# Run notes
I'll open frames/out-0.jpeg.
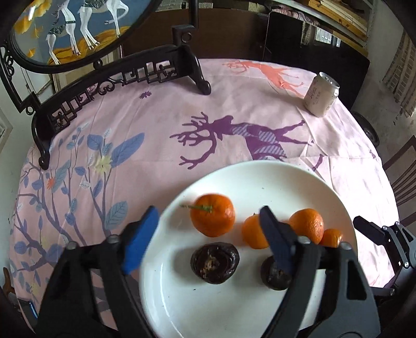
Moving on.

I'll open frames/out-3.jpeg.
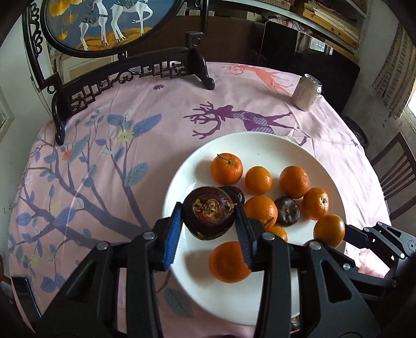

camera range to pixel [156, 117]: 272 mm
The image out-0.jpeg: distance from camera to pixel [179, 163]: 202 mm
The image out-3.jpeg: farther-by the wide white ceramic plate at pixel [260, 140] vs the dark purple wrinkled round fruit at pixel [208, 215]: 125 mm
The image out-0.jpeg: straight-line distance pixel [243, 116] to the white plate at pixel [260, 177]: 128 mm
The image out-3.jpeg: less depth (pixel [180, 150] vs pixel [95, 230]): Pixel [95, 230]
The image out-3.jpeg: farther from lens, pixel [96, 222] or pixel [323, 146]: Pixel [323, 146]
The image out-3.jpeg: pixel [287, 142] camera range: 227 mm
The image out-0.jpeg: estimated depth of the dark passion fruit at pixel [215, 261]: 124 mm
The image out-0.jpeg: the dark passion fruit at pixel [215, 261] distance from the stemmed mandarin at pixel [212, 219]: 41 mm
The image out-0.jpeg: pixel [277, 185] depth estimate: 179 mm
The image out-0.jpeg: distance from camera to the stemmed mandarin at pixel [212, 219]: 135 mm
